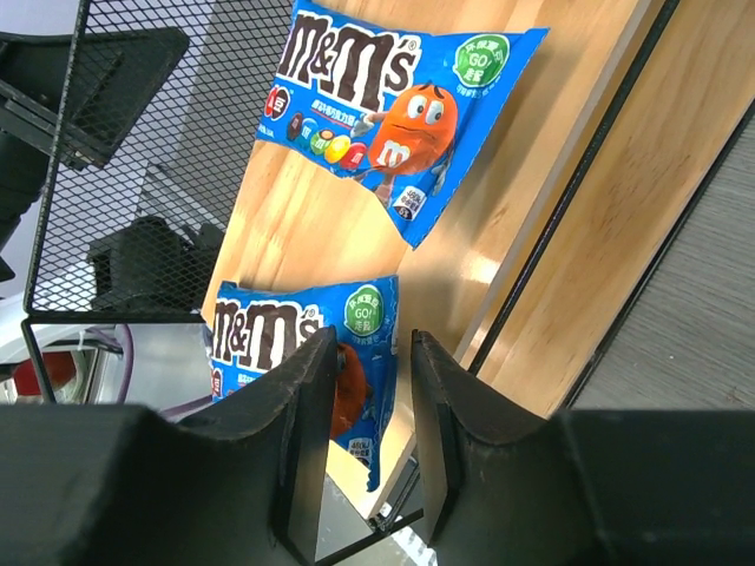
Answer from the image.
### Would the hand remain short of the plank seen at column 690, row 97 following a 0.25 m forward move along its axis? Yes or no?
no

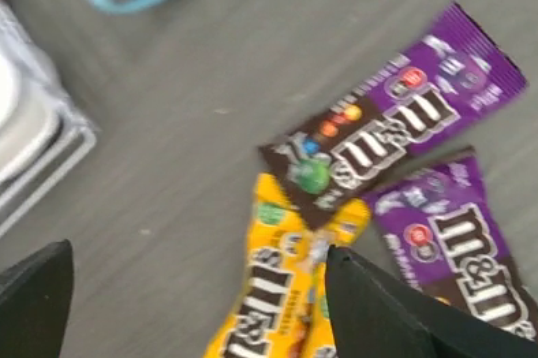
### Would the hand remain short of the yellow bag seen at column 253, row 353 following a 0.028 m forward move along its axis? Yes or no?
yes

